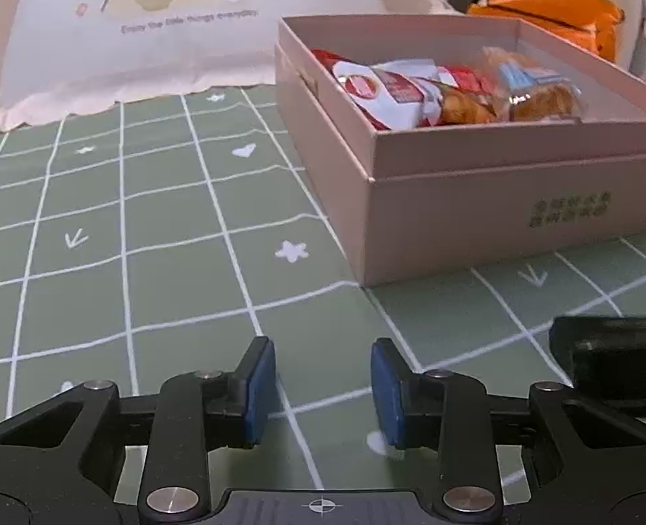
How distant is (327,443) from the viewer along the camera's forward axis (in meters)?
0.15

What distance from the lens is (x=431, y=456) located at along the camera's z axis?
144mm

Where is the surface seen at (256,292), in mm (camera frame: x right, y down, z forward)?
(-27, 12, 201)

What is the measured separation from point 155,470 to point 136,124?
0.31 m

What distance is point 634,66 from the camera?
3.237 feet

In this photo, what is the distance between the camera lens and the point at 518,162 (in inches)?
7.25

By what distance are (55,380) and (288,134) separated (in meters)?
0.21

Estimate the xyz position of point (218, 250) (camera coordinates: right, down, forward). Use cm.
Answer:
(-4.6, -0.5, 22.1)

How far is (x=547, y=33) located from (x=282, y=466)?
337mm

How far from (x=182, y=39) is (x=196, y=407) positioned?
373 millimetres

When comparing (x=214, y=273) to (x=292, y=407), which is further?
(x=214, y=273)

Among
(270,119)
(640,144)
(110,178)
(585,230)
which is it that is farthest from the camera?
(270,119)

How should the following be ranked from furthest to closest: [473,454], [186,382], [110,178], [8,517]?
[110,178], [186,382], [473,454], [8,517]

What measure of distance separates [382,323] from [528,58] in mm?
278

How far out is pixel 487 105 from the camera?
272 millimetres

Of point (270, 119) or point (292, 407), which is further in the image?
point (270, 119)

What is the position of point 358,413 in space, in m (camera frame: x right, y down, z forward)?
(0.011, 0.049, 0.157)

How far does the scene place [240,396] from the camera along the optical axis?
0.10m

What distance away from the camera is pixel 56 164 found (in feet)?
0.94

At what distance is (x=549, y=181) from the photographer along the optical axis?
0.633 feet

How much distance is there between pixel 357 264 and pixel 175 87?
0.864 feet

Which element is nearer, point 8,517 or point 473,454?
point 8,517

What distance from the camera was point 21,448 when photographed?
0.07 metres
